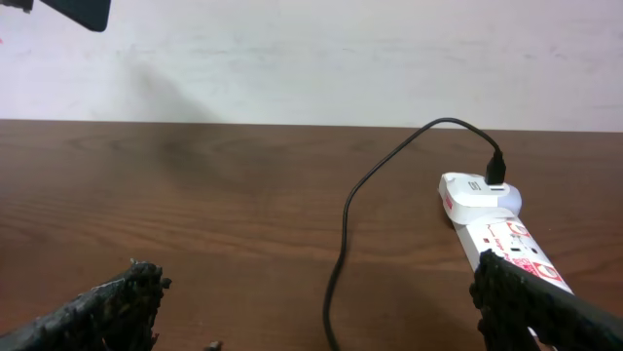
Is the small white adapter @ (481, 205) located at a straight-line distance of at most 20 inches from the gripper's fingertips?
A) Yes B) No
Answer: A) Yes
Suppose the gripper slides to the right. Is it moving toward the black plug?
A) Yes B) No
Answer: A) Yes
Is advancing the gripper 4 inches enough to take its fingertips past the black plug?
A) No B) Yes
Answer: A) No
